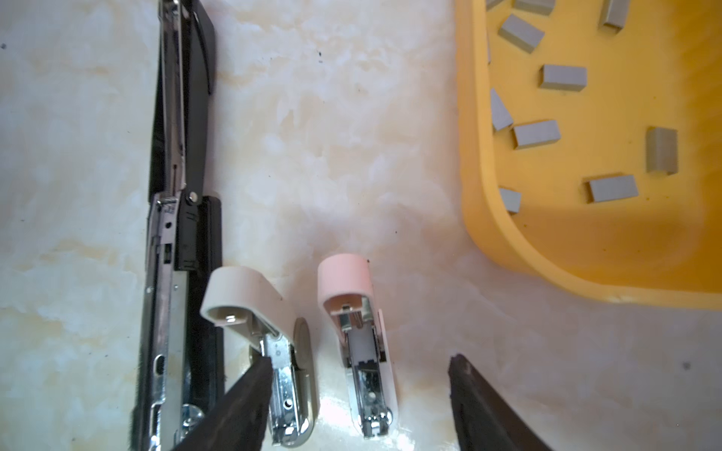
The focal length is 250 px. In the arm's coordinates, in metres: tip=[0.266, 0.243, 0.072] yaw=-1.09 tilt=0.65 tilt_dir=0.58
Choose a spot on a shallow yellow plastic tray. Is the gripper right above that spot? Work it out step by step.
Shallow yellow plastic tray: at (637, 249)
Spot straight below the gripper: (362, 340)
Offset right in the image: about 0.167 m
Offset up in the image: about 0.047 m
Image right, in the arm's axes = (cos(yaw), sin(yaw)) = (cos(-1.09), sin(-1.09)) = (0.462, -0.887)
Image up, in the arm's axes = (-sin(yaw), cos(yaw)) = (0.887, 0.462)
Move = offset right * image right + offset up * image up = 0.167 * (0.462, -0.887) + 0.047 * (0.887, 0.462) = (0.119, -0.126) m
Goal = tip + move = (0.266, 0.243) + (0.119, -0.126) = (0.385, 0.117) m
Distance to move = sqrt(0.119^2 + (-0.126)^2) = 0.173 m
Lined up (within 0.02 m)? 0.173 >= 0.02, so no
